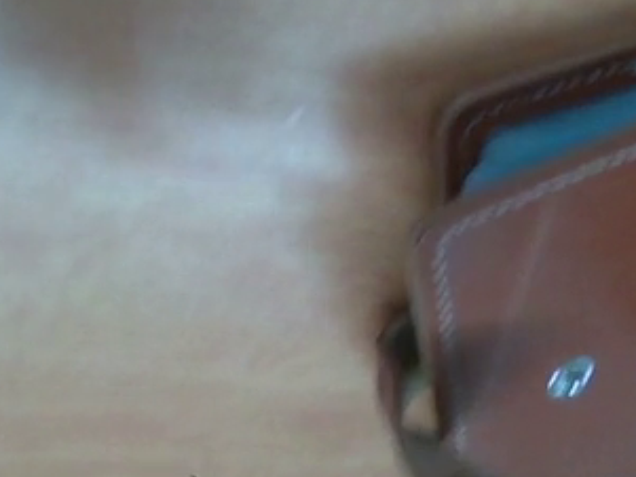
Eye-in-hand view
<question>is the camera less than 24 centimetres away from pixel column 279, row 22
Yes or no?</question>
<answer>Yes</answer>
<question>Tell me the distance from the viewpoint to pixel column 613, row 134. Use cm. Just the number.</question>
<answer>11.6</answer>
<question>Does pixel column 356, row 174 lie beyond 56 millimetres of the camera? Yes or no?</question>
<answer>Yes</answer>
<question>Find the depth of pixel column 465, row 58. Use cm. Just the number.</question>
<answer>11.8</answer>
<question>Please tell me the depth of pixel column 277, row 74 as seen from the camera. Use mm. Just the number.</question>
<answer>112</answer>
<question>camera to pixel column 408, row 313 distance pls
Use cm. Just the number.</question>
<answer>14.9</answer>
